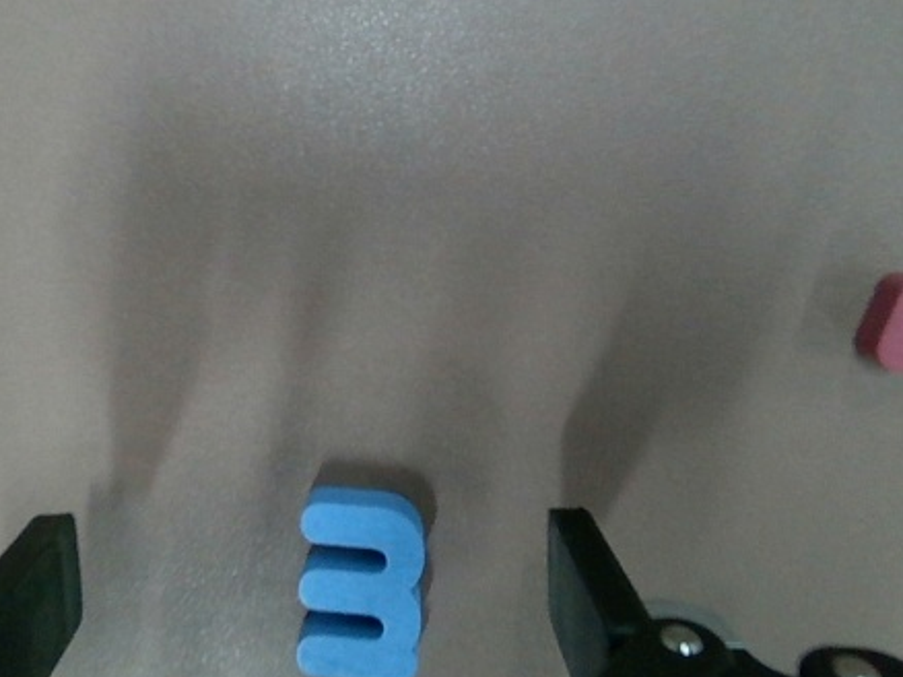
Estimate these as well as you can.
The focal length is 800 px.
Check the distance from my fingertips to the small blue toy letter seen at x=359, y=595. 1.8 centimeters
